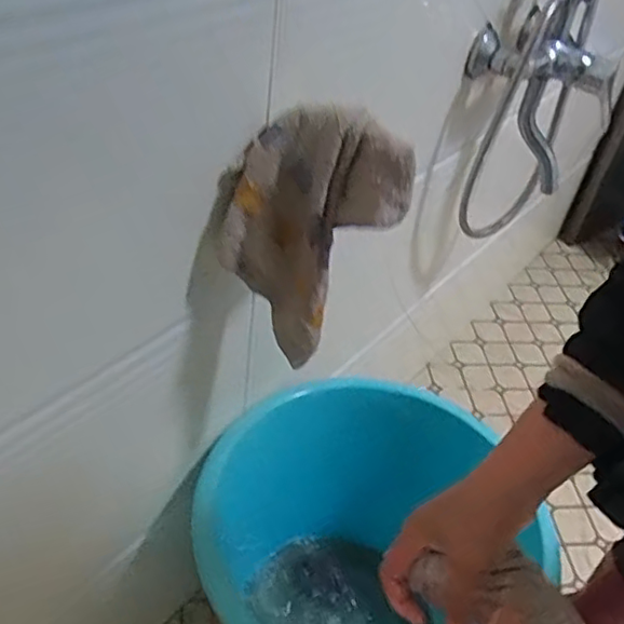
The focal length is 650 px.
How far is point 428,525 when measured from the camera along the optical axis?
47.0cm

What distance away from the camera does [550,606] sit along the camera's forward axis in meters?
0.44

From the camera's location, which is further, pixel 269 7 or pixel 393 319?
pixel 393 319

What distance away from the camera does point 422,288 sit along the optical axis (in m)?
1.11

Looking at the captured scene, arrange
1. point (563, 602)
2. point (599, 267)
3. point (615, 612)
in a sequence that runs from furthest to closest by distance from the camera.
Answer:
1. point (599, 267)
2. point (615, 612)
3. point (563, 602)

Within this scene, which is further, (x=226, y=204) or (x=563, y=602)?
(x=226, y=204)

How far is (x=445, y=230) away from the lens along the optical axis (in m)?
1.05

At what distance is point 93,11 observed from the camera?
0.36m

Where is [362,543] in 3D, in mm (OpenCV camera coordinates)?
(80, 369, 1032)

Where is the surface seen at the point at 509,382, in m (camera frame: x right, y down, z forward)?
(0.413, 0.148, 1.360)

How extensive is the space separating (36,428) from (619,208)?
1655 mm

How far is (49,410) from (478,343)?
110.1 centimetres

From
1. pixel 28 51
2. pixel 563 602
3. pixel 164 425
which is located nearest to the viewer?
pixel 28 51

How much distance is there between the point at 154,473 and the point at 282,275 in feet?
0.92

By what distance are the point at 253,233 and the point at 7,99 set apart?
21.5cm

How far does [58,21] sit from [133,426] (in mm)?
378

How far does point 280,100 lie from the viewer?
0.53m

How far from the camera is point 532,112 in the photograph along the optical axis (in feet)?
2.81

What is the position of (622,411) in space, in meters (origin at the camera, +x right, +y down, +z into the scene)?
(0.210, 0.068, 0.439)

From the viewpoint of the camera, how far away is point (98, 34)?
14.78 inches

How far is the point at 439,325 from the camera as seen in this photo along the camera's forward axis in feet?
5.19

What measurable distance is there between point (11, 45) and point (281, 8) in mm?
208

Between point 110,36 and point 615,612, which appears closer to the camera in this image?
point 110,36
